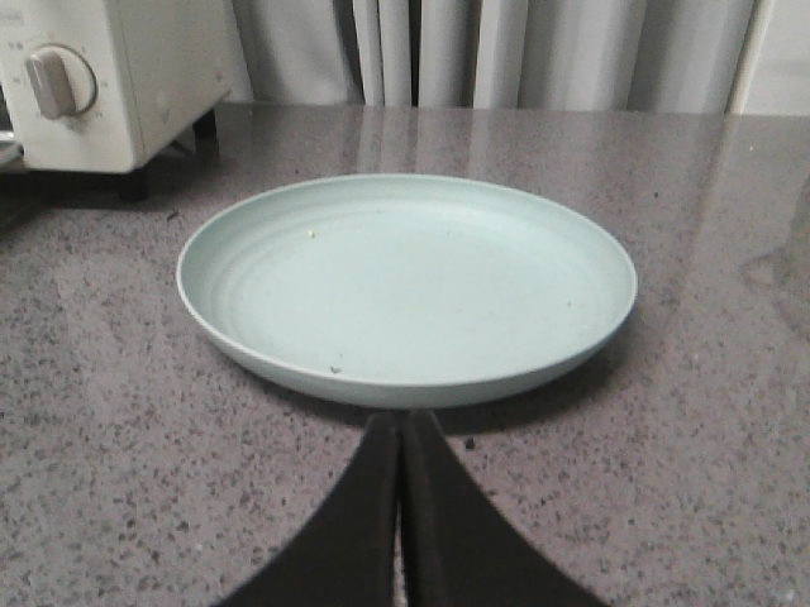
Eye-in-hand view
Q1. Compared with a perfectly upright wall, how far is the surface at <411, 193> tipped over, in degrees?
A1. 36

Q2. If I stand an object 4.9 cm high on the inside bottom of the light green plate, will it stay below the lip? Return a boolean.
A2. False

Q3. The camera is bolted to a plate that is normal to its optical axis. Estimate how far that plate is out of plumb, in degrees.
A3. 31

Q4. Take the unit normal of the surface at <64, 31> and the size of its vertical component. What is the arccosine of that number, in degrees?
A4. 88

